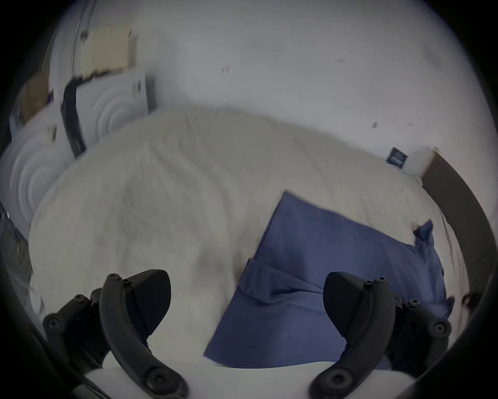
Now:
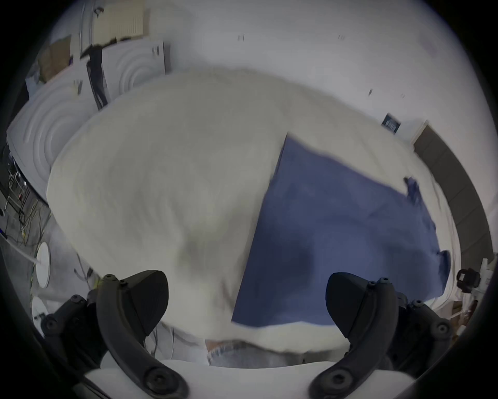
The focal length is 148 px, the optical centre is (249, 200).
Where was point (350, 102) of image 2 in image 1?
[352, 136]
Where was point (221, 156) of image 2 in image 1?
hidden
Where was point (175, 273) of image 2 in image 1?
out of view
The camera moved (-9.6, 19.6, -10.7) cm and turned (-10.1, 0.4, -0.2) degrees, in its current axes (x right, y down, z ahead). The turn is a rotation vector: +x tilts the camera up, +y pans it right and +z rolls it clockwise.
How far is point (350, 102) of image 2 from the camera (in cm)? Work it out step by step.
Same point in image 1: (352, 136)
Lens distortion: too large to triangulate
Depth by eye: about 75.6 cm
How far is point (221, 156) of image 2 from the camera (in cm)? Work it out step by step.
Same point in image 1: hidden, so can't triangulate
Depth by eye: about 25.1 cm
